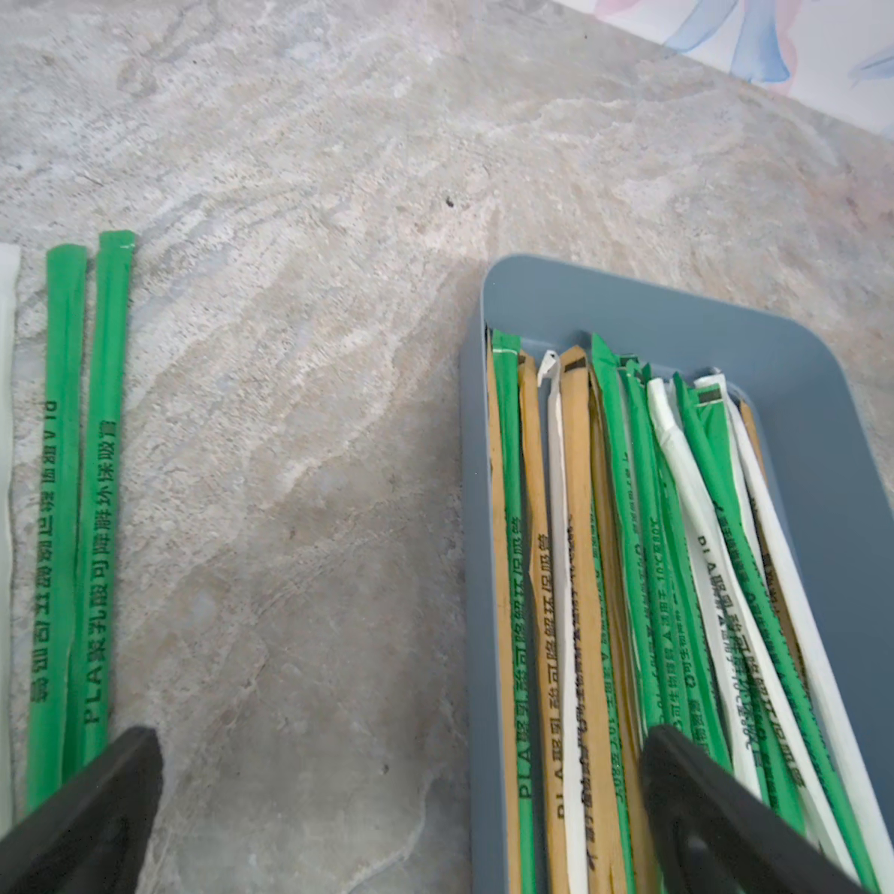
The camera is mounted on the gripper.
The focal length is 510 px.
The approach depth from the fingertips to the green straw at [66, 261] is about 0.145 meters.
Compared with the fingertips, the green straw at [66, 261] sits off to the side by 0.131 meters left.
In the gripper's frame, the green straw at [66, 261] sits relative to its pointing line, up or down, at 0.063 meters up.
